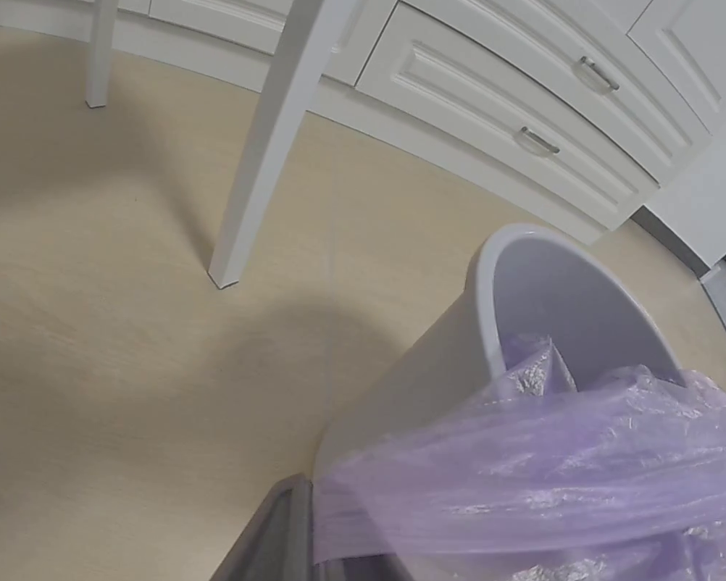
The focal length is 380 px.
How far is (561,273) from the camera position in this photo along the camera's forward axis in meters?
0.258

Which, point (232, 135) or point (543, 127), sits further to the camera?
point (543, 127)

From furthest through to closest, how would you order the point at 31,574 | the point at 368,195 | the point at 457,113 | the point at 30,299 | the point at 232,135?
1. the point at 457,113
2. the point at 368,195
3. the point at 232,135
4. the point at 30,299
5. the point at 31,574

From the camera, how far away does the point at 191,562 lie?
22.0 centimetres

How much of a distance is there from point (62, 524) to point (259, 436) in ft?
0.570

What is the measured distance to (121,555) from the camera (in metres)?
0.197

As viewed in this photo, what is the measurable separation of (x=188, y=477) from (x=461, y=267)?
49.8cm

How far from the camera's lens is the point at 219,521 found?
24.8cm

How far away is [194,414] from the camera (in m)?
0.287

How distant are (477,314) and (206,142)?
50.9cm

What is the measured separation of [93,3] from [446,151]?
2.500 feet

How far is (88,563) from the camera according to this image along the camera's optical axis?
0.596 feet

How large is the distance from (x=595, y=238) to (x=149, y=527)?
116.3cm

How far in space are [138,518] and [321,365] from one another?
0.220 m

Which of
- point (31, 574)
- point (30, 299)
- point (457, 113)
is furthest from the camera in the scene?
point (457, 113)

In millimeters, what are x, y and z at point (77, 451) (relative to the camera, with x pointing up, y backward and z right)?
(-125, -221, -214)

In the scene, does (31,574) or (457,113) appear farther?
(457,113)

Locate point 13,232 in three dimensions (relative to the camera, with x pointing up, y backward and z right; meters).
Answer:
(0.062, -0.281, -0.354)

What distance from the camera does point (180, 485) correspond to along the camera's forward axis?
0.815 feet

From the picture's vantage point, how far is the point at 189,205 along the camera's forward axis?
41.7 centimetres

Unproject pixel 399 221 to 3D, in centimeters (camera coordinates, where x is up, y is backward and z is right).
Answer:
(11.2, -60.8, 6.0)

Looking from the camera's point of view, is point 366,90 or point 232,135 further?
point 366,90

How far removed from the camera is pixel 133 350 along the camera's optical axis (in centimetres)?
28.9
